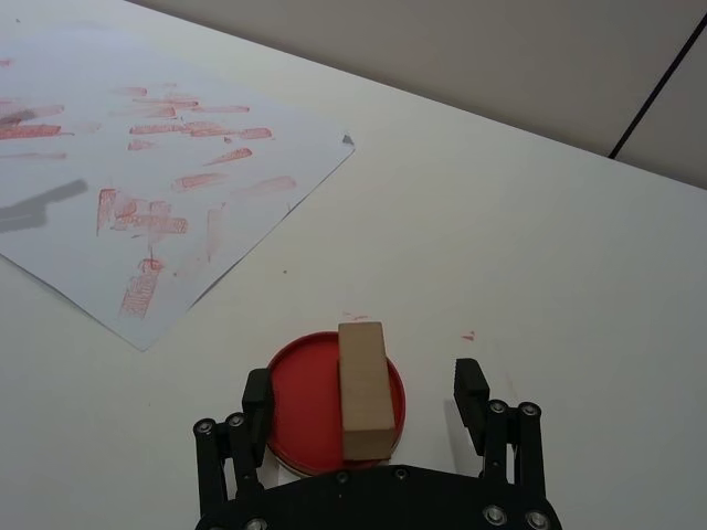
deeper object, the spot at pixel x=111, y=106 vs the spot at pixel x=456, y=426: The spot at pixel x=111, y=106
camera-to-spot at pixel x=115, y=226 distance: 24.9 cm
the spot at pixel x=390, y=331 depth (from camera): 22.9 cm
